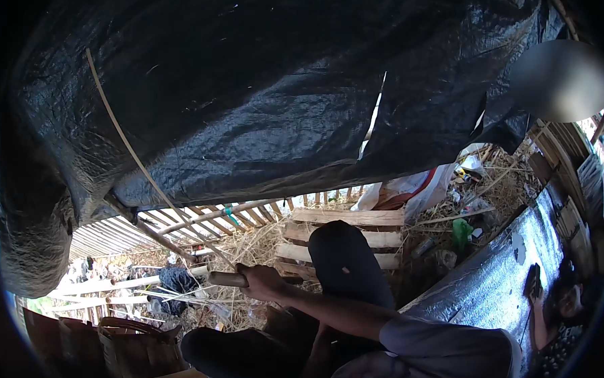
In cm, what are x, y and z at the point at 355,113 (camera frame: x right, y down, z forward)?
(11.6, -16.3, 41.9)

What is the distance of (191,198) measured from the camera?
25.33 inches

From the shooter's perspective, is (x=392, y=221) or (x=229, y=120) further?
(x=392, y=221)

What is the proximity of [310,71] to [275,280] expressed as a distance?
46.0 cm

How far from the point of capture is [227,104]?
44.7 centimetres

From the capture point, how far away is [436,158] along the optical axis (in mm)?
671

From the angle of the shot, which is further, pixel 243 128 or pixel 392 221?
pixel 392 221

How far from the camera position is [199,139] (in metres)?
0.526

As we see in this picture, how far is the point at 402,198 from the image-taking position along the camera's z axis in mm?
1048

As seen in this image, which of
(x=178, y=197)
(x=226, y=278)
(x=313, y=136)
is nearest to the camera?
(x=226, y=278)

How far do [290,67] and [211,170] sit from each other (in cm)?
35.0

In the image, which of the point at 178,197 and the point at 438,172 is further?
the point at 438,172

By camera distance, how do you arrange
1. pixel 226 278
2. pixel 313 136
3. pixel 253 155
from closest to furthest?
pixel 226 278 → pixel 313 136 → pixel 253 155

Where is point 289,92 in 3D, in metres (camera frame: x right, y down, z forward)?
(-0.029, -0.216, 0.428)

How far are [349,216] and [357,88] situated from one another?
75.7cm

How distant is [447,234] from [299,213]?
1006 mm

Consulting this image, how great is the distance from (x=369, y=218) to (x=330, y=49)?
2.704 ft

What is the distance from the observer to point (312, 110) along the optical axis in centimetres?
42.9

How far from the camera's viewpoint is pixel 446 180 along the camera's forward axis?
1004mm

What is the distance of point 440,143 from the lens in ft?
1.896

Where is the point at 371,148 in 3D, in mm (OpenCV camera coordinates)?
(173, -101, 491)

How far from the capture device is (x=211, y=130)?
20.06 inches

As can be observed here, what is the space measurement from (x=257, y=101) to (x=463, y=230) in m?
1.319
